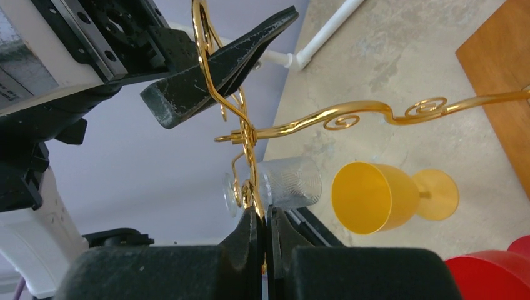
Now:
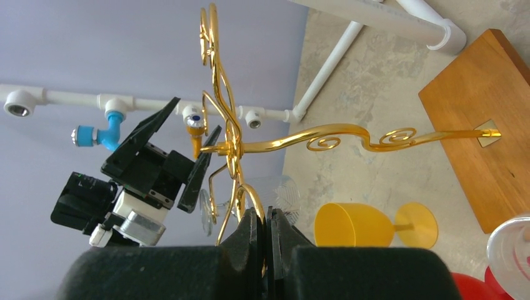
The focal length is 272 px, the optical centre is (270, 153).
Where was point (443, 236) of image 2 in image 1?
[464, 207]
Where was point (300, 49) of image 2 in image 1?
out of view
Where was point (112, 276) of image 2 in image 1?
on the gripper
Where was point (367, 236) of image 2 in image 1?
[401, 202]
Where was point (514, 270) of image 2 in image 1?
out of view
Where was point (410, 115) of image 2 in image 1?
[447, 72]
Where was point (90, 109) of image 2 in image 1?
hidden
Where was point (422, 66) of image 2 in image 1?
[476, 13]
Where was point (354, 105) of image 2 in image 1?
[375, 55]
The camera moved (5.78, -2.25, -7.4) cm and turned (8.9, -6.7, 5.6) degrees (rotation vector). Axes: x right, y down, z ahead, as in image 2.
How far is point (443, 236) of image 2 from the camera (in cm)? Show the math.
Same point in image 1: (464, 207)
Lens distortion: small
Corrected for the turn = (464, 207) rotated by (-8.9, 6.7, -5.6) degrees = (534, 237)
Parallax in x = 534 - 443 = 91 px
Pixels from centre = 534 - 270 = 264 px
Depth = (focal length * move right - pixels from centre * move ahead) / parallax = (272 * 5.78 - 264 * (-7.4)) / 91 = (1572.16 - (-1953.6)) / 91 = 3525.76 / 91 = 38.7 cm
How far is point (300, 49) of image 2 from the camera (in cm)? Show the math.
Same point in image 1: out of view, so can't triangulate
Depth ≈ 76.2 cm
